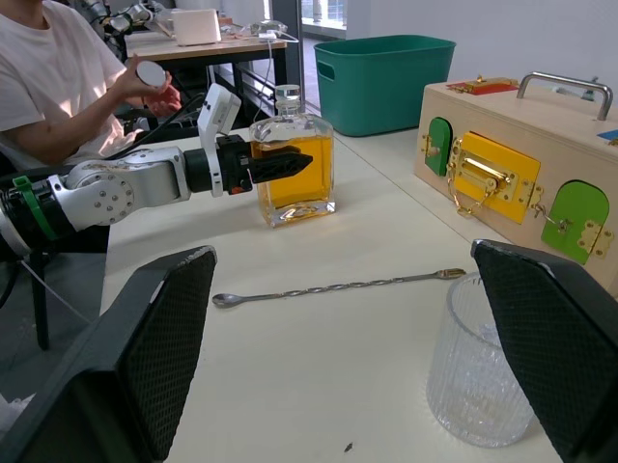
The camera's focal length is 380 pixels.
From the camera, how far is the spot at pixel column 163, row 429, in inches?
Somewhere near 2.7 inches.
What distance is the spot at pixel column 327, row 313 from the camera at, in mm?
Close to 343 millimetres.
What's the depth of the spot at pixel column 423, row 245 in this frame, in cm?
I'd say 42.2 centimetres.
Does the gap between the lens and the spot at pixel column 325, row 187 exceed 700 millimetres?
No
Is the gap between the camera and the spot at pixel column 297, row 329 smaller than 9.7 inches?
No
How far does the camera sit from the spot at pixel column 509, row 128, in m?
The depth is 0.395 metres.
